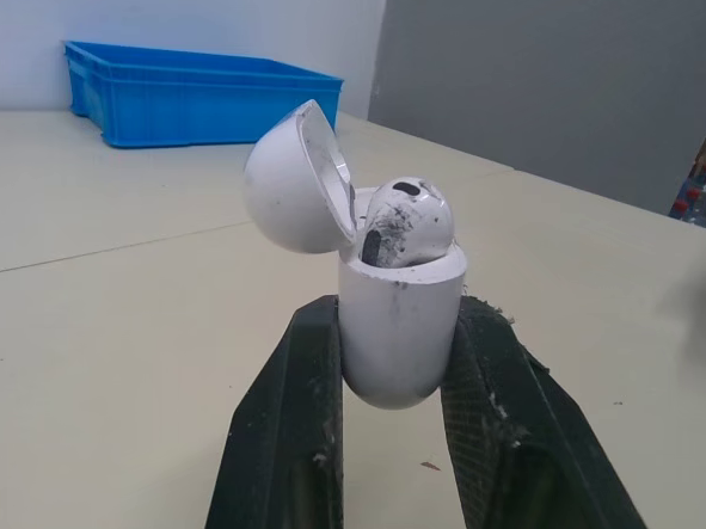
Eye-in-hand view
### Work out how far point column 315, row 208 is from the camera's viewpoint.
It's about 69mm away.

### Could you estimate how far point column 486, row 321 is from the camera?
75mm or so.

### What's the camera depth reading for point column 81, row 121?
The camera is 561mm from point column 81, row 121.

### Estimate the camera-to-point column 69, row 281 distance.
254mm.

